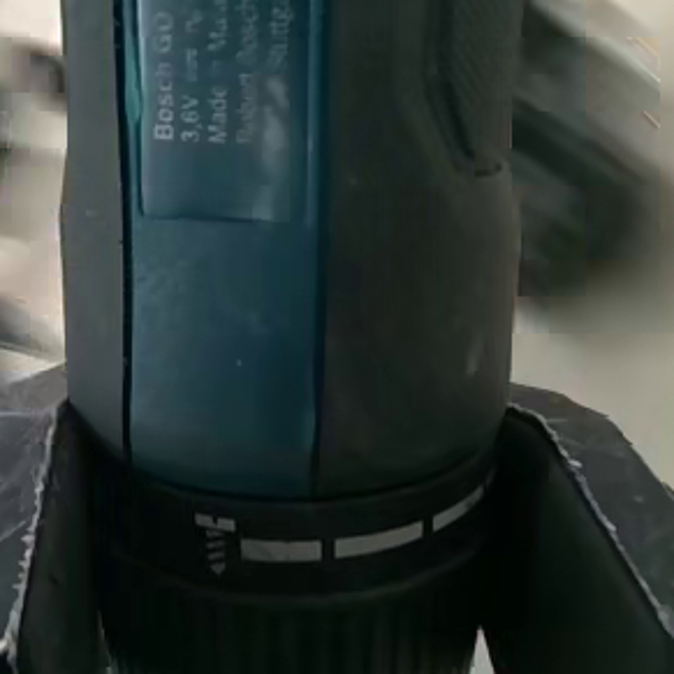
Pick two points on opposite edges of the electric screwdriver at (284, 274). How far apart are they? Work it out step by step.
True size ≈ 3.4 cm
Edges: (66, 274), (515, 274)
Size in pixels = 515 - 66 = 449 px
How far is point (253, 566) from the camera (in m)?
0.07
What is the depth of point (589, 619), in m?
0.06
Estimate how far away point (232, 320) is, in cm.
6.3
